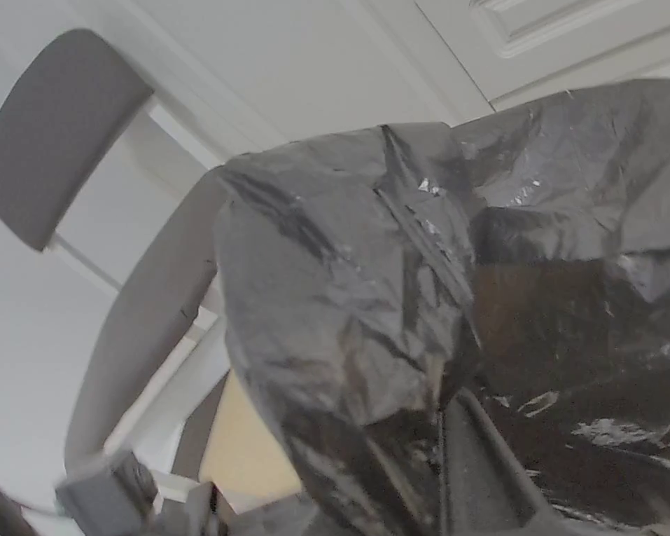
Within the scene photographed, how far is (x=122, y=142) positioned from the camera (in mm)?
788

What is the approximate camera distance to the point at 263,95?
1.759ft

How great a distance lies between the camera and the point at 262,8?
40.0cm

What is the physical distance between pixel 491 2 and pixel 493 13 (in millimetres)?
14

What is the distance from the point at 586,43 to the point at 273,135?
50.7cm

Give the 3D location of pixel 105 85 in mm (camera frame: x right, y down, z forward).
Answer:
(-385, -269, 504)

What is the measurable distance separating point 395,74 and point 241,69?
241 mm

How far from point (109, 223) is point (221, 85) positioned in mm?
489

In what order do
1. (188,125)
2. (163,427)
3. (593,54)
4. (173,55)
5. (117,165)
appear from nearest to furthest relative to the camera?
(593,54) < (163,427) < (173,55) < (188,125) < (117,165)

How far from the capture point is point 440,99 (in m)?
0.45

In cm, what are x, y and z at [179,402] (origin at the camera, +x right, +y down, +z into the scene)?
(-17.2, 14.7, 38.9)

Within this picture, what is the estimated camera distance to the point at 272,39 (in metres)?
0.44

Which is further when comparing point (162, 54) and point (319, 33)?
point (162, 54)

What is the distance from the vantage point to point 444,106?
0.45 metres

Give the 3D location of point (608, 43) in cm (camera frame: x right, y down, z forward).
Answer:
(30.5, -25.1, 28.2)

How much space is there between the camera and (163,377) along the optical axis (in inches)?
14.11

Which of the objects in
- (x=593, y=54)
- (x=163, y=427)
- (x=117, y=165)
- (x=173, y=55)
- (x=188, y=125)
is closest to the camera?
(x=593, y=54)

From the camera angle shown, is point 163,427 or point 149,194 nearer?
point 163,427

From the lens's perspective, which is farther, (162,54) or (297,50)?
(162,54)

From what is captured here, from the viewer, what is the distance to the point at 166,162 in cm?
79.4

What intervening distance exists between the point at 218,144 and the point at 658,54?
2.413 ft

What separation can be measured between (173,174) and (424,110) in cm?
62.2

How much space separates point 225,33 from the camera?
452mm
